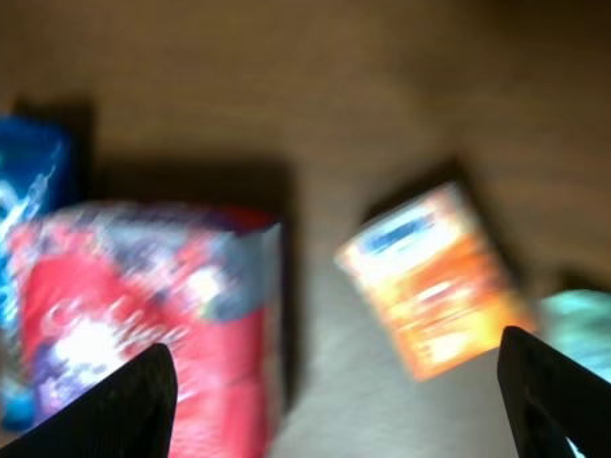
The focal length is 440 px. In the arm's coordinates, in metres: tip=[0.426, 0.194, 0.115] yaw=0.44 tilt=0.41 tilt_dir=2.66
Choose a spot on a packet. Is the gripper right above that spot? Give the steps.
Packet: pixel (421, 263)
Where the gripper would land: (381, 272)
Error right in the picture ≈ 0.017 m
Error up in the picture ≈ 0.005 m
Picture right, in the arm's axes = (cos(yaw), sin(yaw)) = (cos(0.44), sin(0.44)) = (0.905, 0.426)
Picture up, in the arm's axes = (-sin(yaw), cos(yaw)) = (-0.426, 0.905)
Move = error right × picture right + error up × picture up = 0.017 × (0.905, 0.426) + 0.005 × (-0.426, 0.905) = (0.013, 0.012) m
Goal = tip + move = (0.426, 0.194) + (0.013, 0.012) = (0.439, 0.206) m
Length of the move = √(0.013² + 0.012²) = 0.018 m
Lined up (within 0.02 m)? 0.018 < 0.02, so yes
